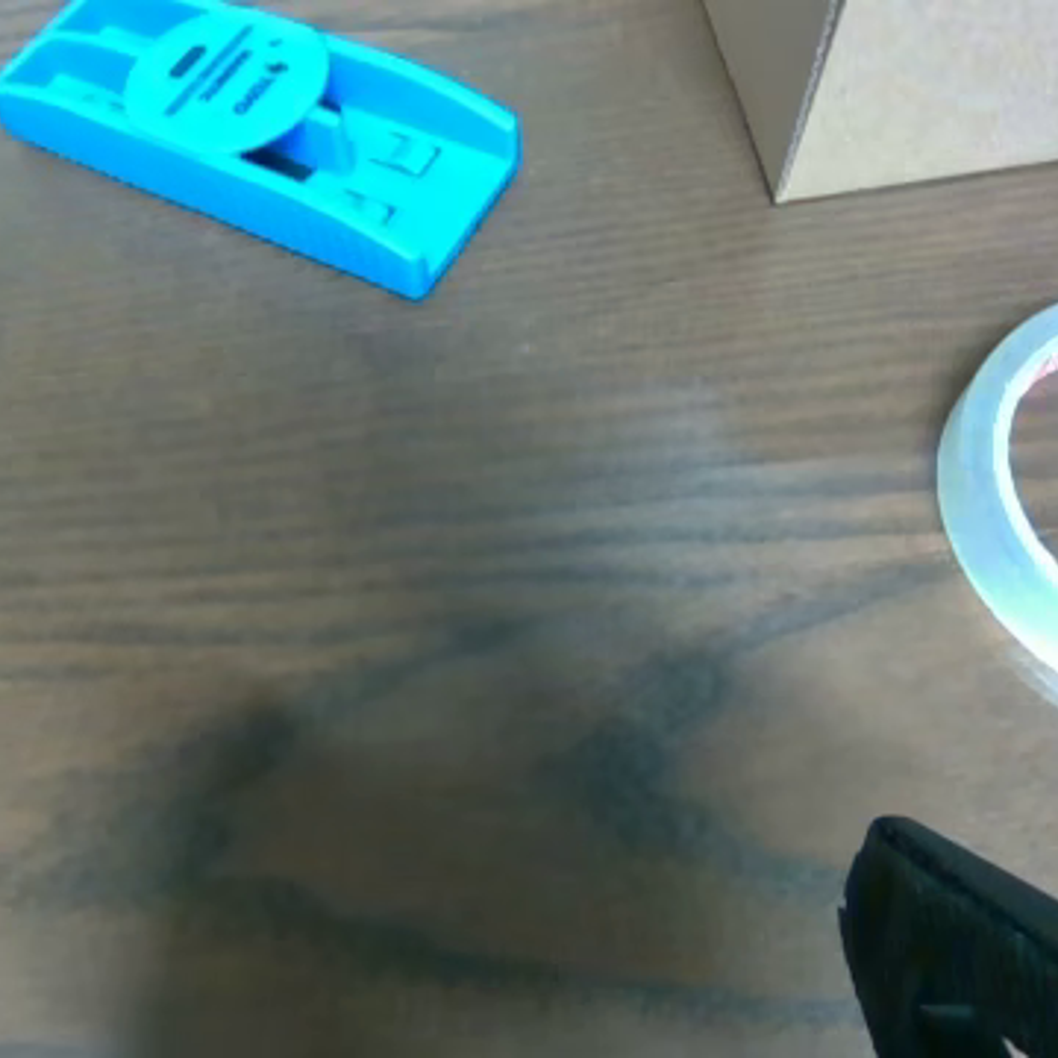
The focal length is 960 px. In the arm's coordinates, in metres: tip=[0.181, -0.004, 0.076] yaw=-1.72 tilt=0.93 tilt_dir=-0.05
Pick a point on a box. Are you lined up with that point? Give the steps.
Box: at (900, 89)
Going straight down, the gripper lands at: (448, 930)
Gap right in the picture ≈ 0.106 m
Gap up in the picture ≈ 0.170 m
Picture right, in the arm's axes = (cos(yaw), sin(yaw)) = (cos(-1.72), sin(-1.72)) = (-0.149, -0.989)
Picture up, in the arm's axes = (-sin(yaw), cos(yaw)) = (0.989, -0.149)
Move = gap right × picture right + gap up × picture up = 0.106 × (-0.149, -0.989) + 0.170 × (0.989, -0.149) = (0.152, -0.130) m
New position = tip + move = (0.181, -0.004) + (0.152, -0.130) = (0.333, -0.134) m
Distance to move = √(0.152² + (-0.130)²) = 0.200 m
Lined up (within 0.02 m)? 0.200 ≥ 0.02, so no
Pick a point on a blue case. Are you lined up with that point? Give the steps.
Blue case: at (227, 107)
Going straight down, the gripper lands at: (448, 930)
Gap right in the picture ≈ -0.050 m
Gap up in the picture ≈ 0.187 m
Picture right, in the arm's axes = (cos(yaw), sin(yaw)) = (cos(-1.72), sin(-1.72)) = (-0.149, -0.989)
Picture up, in the arm's axes = (-sin(yaw), cos(yaw)) = (0.989, -0.149)
Move = gap right × picture right + gap up × picture up = -0.050 × (-0.149, -0.989) + 0.187 × (0.989, -0.149) = (0.192, 0.022) m
New position = tip + move = (0.181, -0.004) + (0.192, 0.022) = (0.373, 0.018) m
Distance to move = √(0.192² + 0.022²) = 0.193 m
Lined up (within 0.02 m)? 0.193 ≥ 0.02, so no
